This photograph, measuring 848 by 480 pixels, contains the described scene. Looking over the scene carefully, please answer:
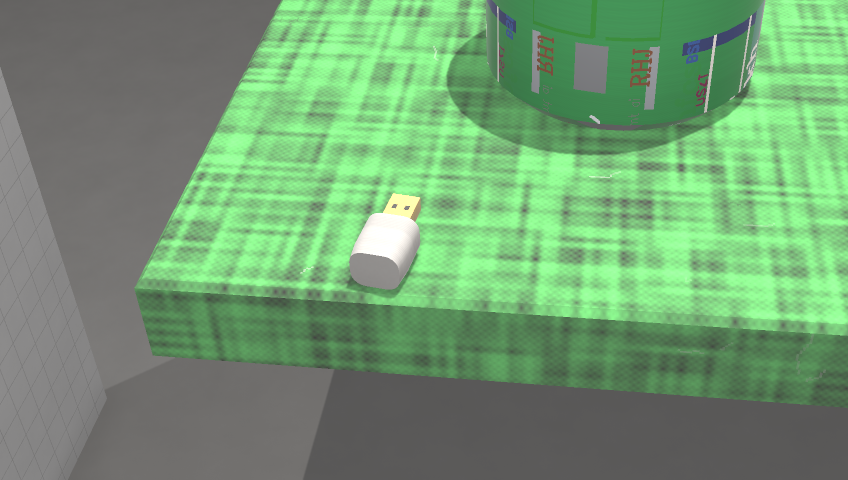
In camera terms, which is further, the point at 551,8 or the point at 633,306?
the point at 551,8

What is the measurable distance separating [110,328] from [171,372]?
105 mm

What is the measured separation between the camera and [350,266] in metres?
0.30

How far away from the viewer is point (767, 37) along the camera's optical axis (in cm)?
39.7

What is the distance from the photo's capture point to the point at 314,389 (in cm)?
115.5

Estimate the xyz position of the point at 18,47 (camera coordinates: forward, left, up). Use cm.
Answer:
(173.3, 61.7, 29.3)

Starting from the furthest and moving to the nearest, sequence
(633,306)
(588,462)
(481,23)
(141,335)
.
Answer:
(141,335) → (588,462) → (481,23) → (633,306)

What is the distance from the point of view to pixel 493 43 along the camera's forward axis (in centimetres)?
36.6

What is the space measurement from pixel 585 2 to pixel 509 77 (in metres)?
0.04

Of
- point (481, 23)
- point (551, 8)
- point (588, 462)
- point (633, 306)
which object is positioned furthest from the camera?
point (588, 462)

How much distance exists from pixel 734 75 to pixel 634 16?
0.152ft

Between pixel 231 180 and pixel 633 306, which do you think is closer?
pixel 633 306

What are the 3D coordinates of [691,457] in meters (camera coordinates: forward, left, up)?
(1.066, -0.250, -0.203)

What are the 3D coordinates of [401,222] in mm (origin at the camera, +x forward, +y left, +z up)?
(306, 6, 5)

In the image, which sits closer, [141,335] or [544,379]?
[544,379]

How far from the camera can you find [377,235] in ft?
0.99

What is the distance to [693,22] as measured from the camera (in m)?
0.33

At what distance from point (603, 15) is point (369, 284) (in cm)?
10.3

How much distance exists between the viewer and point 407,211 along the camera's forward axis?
313 mm

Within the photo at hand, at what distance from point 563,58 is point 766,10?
11.2 centimetres

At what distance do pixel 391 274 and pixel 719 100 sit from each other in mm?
125

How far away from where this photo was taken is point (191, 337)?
32.1 centimetres

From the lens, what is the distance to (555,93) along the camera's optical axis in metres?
0.35
